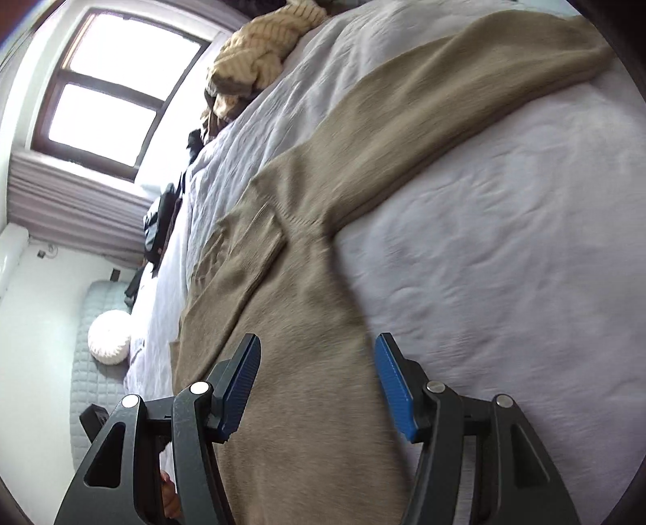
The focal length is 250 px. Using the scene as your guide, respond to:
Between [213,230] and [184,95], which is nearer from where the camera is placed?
[213,230]

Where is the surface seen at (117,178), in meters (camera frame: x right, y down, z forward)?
(-1.751, -0.759, 1.517)

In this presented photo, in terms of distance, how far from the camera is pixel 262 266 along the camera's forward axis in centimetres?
26.1

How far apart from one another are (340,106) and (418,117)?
11.8cm

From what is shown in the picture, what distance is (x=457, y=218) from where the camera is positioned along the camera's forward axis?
10.9cm

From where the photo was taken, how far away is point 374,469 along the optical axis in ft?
0.299

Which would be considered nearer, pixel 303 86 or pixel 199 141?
pixel 303 86

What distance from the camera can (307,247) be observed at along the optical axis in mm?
213

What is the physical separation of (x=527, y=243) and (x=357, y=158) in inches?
5.79

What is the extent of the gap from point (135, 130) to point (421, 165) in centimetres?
226.2

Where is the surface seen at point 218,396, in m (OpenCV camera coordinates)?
(-0.035, 0.045, 0.070)

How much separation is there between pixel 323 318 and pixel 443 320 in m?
0.085

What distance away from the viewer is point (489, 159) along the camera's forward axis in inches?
3.89

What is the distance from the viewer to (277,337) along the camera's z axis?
199 millimetres

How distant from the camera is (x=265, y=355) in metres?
0.205

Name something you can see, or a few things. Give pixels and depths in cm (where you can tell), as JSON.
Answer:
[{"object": "round white cushion", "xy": [108, 337], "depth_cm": 102.5}, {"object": "bed cover", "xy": [505, 251], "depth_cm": 8.6}, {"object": "sweater", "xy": [306, 364], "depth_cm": 16.4}, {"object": "window", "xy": [116, 84]}]

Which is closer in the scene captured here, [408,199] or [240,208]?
[408,199]

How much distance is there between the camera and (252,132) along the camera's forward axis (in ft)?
1.269
